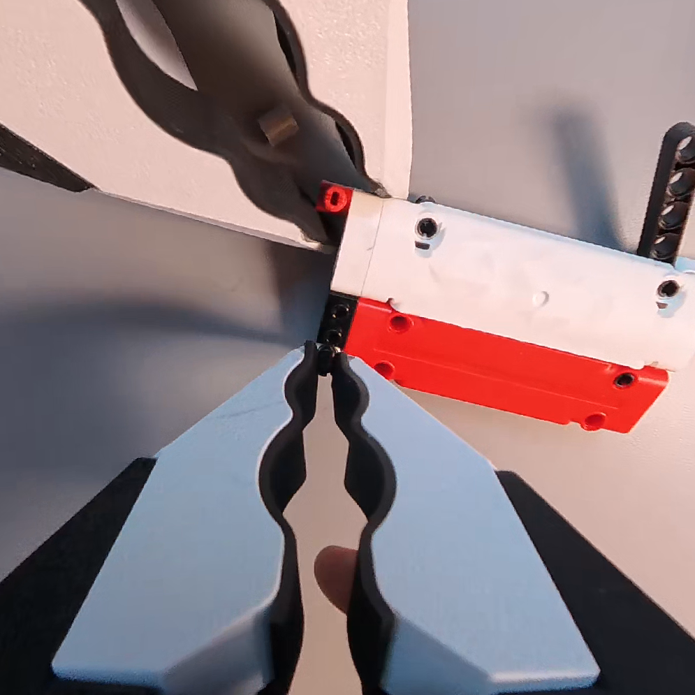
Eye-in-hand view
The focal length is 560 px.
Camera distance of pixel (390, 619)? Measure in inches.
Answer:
2.6 inches
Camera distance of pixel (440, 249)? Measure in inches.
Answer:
5.6 inches
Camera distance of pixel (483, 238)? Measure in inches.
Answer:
5.7 inches
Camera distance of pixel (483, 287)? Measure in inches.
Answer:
5.7 inches
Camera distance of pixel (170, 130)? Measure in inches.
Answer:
4.1 inches
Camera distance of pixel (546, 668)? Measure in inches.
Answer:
2.4 inches
